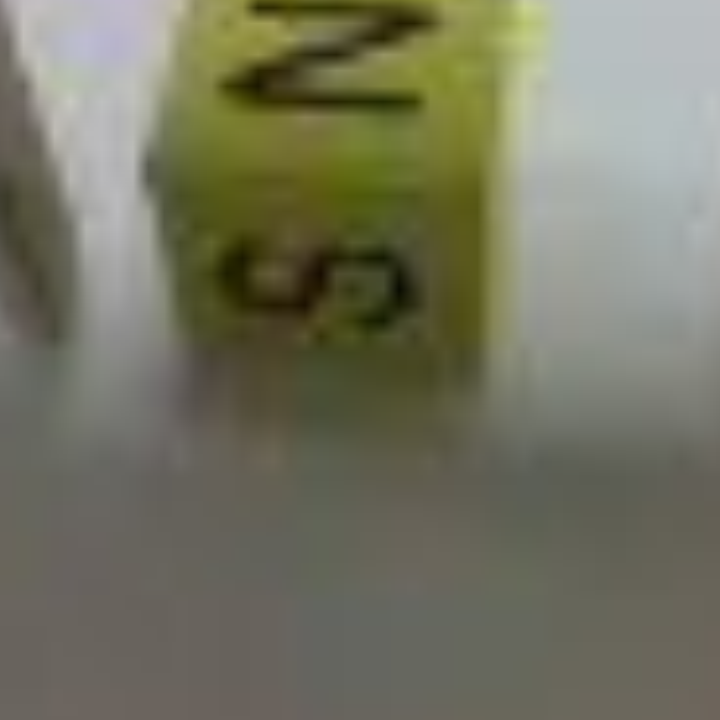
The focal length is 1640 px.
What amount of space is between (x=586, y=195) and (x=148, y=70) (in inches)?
2.36

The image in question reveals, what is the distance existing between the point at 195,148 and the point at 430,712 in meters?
0.061

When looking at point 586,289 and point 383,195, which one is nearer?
point 383,195

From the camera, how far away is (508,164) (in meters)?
0.188

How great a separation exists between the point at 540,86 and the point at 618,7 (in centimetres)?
1.8

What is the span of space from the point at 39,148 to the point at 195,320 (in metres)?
0.027

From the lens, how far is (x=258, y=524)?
17.9cm

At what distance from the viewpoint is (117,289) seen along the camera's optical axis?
19.7cm

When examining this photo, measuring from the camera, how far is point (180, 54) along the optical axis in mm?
172

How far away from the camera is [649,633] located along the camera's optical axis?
16.9 centimetres

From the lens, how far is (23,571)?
0.582 ft

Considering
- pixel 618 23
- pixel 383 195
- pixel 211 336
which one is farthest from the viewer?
pixel 618 23

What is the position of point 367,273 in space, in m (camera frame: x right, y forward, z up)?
(0.001, 0.174, 0.009)

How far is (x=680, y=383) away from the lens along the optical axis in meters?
0.185

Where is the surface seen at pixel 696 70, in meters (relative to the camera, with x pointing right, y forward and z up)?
(0.044, 0.211, 0.038)

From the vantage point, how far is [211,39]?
0.567 feet

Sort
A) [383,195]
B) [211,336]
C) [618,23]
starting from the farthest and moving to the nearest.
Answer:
[618,23] → [211,336] → [383,195]

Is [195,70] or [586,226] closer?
[195,70]

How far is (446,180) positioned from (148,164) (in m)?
0.030

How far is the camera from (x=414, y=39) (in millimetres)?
171

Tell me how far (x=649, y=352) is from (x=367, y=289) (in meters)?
0.035

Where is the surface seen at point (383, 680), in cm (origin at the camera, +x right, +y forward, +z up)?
(0.2, 16.8, -3.2)

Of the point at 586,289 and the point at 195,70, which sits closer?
the point at 195,70
